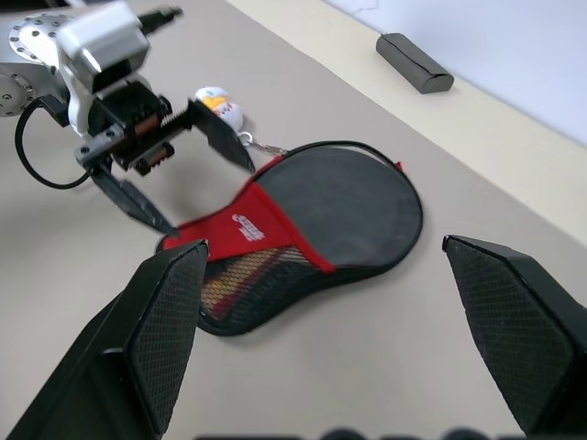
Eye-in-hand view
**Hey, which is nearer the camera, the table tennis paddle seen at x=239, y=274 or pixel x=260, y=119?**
table tennis paddle seen at x=239, y=274

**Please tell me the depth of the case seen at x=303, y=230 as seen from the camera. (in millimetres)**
355

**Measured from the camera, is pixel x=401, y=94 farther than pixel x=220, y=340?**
Yep

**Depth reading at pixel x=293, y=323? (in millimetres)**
312

